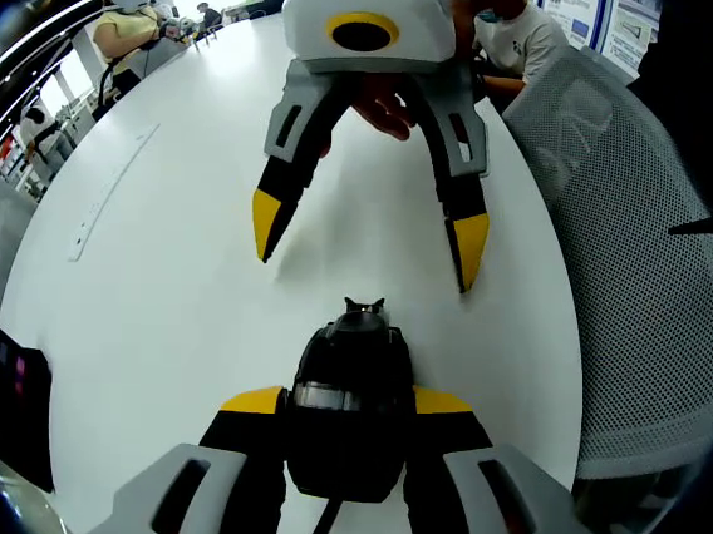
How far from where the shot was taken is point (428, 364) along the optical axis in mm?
168

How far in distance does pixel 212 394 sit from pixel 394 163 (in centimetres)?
26.0

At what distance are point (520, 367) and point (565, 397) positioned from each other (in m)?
0.058

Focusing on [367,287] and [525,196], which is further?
[525,196]

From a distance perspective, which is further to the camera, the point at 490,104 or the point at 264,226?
the point at 490,104

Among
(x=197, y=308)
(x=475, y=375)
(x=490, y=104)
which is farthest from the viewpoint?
(x=490, y=104)

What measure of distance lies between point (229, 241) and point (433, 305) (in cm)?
17.9

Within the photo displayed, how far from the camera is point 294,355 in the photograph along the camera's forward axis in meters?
0.173

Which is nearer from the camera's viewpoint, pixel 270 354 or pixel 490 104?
pixel 270 354

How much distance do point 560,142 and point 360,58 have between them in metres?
0.255

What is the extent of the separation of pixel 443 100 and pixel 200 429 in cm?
26.7

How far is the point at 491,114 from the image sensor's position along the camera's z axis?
29.1 centimetres

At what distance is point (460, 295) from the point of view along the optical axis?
188 mm

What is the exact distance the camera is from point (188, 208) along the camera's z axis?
0.239 meters

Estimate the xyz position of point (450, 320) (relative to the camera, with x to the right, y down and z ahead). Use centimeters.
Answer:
(6.7, 3.8, 18.0)

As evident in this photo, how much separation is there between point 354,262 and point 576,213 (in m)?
0.234

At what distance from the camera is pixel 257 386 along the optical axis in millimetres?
162

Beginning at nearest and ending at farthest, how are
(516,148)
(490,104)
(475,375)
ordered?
(475,375), (516,148), (490,104)

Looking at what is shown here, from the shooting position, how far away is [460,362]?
0.167 metres

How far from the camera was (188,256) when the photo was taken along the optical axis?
8.34 inches

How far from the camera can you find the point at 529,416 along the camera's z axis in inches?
5.64

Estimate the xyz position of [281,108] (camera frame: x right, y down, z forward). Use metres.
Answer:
(-0.046, -0.098, 0.138)

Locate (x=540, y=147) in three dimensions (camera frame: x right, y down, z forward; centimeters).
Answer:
(21.9, -14.3, 23.6)
